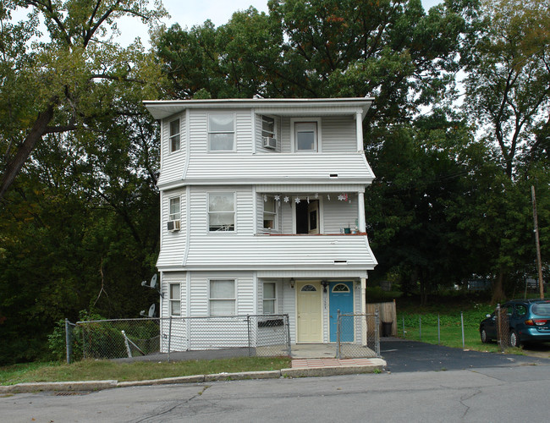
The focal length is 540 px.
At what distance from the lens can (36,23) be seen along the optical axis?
26.4 metres

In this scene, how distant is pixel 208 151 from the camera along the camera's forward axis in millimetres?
21250

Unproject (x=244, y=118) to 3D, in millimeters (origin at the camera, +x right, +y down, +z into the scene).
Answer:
(-1197, -3694, 21406)

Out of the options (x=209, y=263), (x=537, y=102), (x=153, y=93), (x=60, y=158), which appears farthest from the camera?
(x=537, y=102)

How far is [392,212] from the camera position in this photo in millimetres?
33000

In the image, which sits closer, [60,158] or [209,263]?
[209,263]

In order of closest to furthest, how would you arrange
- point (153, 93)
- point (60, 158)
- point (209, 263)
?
1. point (209, 263)
2. point (153, 93)
3. point (60, 158)

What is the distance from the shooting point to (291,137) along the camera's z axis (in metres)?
22.2

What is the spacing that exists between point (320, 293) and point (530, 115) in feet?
82.0

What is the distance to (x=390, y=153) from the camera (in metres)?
31.2

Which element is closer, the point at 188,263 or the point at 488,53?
the point at 188,263

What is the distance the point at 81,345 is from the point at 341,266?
9.85 metres

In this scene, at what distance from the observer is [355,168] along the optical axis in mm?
21047

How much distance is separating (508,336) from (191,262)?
11.4m

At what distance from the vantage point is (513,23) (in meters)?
35.3

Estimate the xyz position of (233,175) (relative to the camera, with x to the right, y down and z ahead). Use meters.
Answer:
(-1.62, -1.39, 20.73)

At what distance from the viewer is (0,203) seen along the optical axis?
26.8 metres

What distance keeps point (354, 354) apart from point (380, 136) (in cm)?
1705

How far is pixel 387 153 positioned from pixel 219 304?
15.7 metres

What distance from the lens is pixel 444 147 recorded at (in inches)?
1149

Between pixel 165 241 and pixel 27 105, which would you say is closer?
pixel 165 241

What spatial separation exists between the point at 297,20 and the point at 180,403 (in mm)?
24294

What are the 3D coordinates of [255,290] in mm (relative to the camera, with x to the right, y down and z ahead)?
(-707, 2940, 19953)
